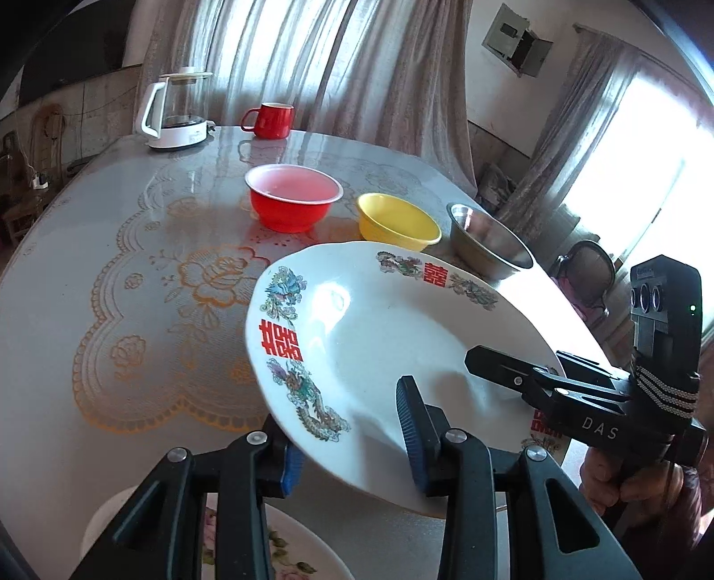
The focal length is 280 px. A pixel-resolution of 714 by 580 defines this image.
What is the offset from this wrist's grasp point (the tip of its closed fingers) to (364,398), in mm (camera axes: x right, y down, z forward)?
(6, 10, 4)

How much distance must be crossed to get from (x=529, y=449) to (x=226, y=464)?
0.090m

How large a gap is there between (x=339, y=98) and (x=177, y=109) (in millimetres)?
1018

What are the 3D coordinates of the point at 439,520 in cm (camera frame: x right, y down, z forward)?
(5.8, 14.3, 14.0)

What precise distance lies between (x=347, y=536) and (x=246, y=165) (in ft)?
1.664

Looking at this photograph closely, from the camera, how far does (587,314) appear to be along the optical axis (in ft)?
4.750

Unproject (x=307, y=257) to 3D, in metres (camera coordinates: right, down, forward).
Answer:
(-0.028, -0.032, 0.159)

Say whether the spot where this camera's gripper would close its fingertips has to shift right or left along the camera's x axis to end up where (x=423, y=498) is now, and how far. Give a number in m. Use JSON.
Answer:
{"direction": "right", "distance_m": 0.022}

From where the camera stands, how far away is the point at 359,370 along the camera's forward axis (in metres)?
0.147

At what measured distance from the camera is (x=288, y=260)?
14.7 cm

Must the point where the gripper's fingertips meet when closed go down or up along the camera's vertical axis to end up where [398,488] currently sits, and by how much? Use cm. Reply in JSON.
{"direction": "down", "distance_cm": 2.2}

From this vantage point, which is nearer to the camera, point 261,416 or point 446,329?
point 261,416

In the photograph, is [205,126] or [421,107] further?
[421,107]

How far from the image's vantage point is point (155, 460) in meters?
0.114

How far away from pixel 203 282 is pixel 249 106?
1622 mm

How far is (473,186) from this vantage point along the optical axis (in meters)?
1.857

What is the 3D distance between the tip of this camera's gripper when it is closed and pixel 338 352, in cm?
2.3

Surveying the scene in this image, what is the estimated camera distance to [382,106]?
4.508 ft

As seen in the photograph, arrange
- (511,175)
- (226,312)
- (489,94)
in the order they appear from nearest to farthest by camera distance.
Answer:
(226,312) < (489,94) < (511,175)

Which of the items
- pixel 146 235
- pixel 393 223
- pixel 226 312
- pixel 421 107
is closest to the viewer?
pixel 226 312

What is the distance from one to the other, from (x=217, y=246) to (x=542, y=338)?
299 mm

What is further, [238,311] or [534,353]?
[238,311]

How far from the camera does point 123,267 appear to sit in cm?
19.2

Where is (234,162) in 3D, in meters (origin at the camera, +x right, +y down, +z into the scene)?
(-0.209, -0.260, 0.397)

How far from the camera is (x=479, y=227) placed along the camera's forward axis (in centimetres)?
40.8

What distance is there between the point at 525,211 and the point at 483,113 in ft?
3.222

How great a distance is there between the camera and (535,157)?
1.719 meters
